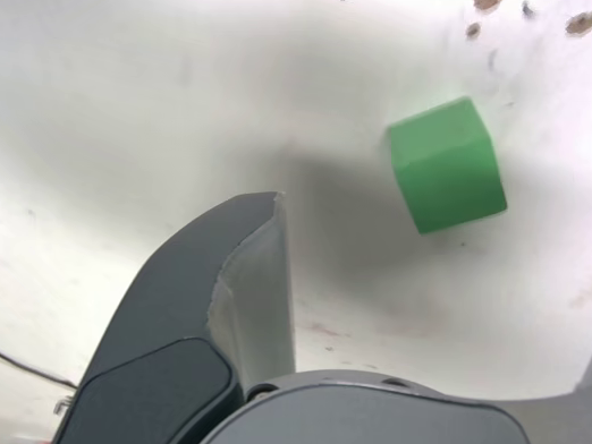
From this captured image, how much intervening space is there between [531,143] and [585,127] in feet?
0.075

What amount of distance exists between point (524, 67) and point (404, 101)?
51 millimetres

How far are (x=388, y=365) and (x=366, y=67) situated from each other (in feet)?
0.742

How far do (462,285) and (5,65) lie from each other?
28.2cm

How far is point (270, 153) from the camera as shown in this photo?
23.4 cm

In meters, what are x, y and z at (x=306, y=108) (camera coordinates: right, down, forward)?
(0.005, -0.055, 0.216)

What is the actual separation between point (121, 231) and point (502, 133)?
224 millimetres

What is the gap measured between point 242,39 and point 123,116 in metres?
0.077

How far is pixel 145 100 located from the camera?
0.222 m

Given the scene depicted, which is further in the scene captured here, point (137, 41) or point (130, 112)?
point (130, 112)

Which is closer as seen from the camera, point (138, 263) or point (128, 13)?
point (128, 13)

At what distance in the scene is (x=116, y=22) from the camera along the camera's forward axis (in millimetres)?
200

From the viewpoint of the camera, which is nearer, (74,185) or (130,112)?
(130,112)

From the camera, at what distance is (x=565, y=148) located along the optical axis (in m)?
0.216

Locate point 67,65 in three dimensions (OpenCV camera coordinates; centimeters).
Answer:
(-11.2, -7.7, 21.4)

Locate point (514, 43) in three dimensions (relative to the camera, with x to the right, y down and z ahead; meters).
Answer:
(0.091, -0.075, 0.190)

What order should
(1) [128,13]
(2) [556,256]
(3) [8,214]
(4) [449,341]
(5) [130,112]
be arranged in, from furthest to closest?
(4) [449,341] > (3) [8,214] > (2) [556,256] > (5) [130,112] > (1) [128,13]

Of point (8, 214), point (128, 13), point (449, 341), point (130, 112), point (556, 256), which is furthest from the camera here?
point (449, 341)

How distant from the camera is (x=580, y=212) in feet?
0.776

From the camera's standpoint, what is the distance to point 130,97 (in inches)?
8.72

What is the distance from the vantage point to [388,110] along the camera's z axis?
8.39 inches

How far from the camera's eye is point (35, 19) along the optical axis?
0.203 meters

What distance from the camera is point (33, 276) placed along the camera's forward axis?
12.41 inches
